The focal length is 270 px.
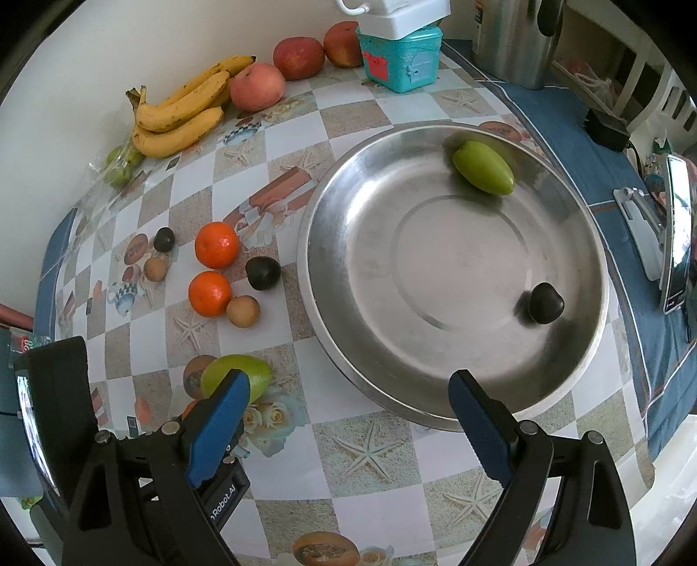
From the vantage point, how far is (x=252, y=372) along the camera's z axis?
0.548 feet

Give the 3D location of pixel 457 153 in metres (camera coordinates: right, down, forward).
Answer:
(0.091, -0.121, 0.184)

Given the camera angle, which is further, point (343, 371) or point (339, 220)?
point (339, 220)

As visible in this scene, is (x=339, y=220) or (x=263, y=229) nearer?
(x=339, y=220)

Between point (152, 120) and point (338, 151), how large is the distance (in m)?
0.29

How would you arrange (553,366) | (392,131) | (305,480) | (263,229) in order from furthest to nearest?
1. (263,229)
2. (392,131)
3. (305,480)
4. (553,366)

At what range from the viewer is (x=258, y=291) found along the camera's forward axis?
0.21 meters

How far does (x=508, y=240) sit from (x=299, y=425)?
0.22 metres

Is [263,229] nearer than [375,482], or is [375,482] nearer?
[375,482]

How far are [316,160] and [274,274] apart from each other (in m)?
0.12

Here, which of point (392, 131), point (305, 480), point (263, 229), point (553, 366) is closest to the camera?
point (553, 366)

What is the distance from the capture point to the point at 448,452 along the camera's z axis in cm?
15.4

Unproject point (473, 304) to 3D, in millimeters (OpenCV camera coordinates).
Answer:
(91, 4, 177)

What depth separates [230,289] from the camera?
0.20 metres

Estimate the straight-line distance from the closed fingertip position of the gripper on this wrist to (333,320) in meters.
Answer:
0.04

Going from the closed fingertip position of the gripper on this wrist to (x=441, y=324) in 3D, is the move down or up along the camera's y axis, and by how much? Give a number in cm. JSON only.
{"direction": "up", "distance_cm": 1.9}

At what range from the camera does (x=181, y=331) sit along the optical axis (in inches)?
8.39

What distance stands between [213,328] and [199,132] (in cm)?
27.0

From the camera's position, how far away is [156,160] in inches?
11.98

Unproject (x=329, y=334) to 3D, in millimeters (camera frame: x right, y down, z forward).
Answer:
(-10, 20, 157)

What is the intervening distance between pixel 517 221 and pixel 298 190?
195 millimetres

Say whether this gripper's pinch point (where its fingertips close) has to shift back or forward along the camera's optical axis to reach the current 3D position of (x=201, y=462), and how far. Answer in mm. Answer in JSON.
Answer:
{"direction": "back", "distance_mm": 68}

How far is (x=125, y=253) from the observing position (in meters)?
0.26

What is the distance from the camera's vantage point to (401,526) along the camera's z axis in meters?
0.14

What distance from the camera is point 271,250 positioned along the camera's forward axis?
8.49 inches

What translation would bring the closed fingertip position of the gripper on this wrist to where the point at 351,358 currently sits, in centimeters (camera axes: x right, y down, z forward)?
(0.2, -0.2, 2.4)

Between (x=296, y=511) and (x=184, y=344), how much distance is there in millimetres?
173
